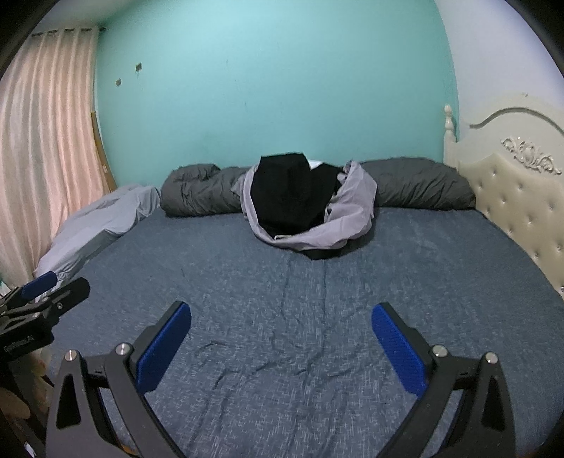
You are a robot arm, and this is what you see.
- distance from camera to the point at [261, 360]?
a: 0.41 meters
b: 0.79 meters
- a
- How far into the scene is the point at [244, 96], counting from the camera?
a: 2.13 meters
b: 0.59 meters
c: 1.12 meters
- c
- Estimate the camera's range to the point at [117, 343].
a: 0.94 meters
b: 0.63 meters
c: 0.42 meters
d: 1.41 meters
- c
